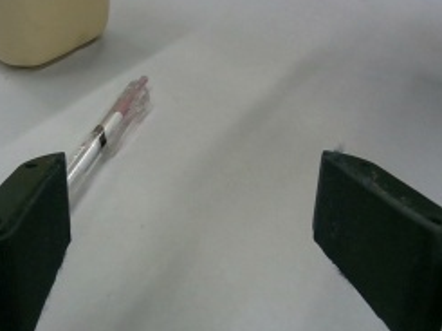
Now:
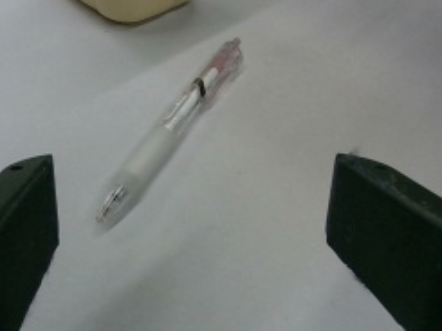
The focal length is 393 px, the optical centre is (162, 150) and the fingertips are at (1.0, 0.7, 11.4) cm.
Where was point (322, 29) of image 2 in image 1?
[234, 58]
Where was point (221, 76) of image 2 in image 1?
[125, 120]
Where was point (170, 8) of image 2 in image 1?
[77, 46]
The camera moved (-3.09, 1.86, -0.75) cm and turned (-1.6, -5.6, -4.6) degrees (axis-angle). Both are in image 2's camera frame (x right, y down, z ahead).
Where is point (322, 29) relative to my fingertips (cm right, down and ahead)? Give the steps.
Same point in image 1: (234, 58)
Lens distortion: small
With the camera's turn undone = (234, 58) rotated by (1.6, 5.6, 4.6) degrees = (283, 52)
Disparity in x = 283 - 322 = -39 px
Pixels from centre = 283 - 162 = 121 px
Depth = (focal length × move right - pixels from centre × move ahead) / disparity = (393 × (-3.09) - 121 × (-0.75)) / (-39) = (-1214.37 - (-90.75)) / (-39) = -1123.62 / (-39) = 28.8 cm
Right of the camera = (x - centre x) × depth / focal length = (322 - 162) × 28.8 / 393 = 11.7 cm
Down from the camera = (y - centre y) × depth / focal length = (29 - 150) × 28.8 / 393 = -8.9 cm
From the fingertips = (right, down, depth) - fingertips = (11.7, -8.9, 28.8) - (1.0, 0.7, 11.4) = (10.7, -9.6, 17.4) cm
Between the fingers? no
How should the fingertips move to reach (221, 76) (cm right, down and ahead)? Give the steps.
Same point in image 1: (125, 120)
Lens distortion: small
With the camera's turn undone = (125, 120) rotated by (1.6, 5.6, 4.6) degrees = (166, 108)
Disparity in x = 166 - 221 = -55 px
Pixels from centre = 166 - 162 = 4 px
Depth = (focal length × move right - pixels from centre × move ahead) / disparity = (393 × (-3.09) - 4 × (-0.75)) / (-55) = (-1214.37 - (-3)) / (-55) = -1211.37 / (-55) = 22.0 cm
Right of the camera = (x - centre x) × depth / focal length = (221 - 162) × 22.0 / 393 = 3.3 cm
Down from the camera = (y - centre y) × depth / focal length = (76 - 150) × 22.0 / 393 = -4.1 cm
From the fingertips = (right, down, depth) - fingertips = (3.3, -4.1, 22.0) - (1.0, 0.7, 11.4) = (2.3, -4.8, 10.6) cm
Between the fingers? no
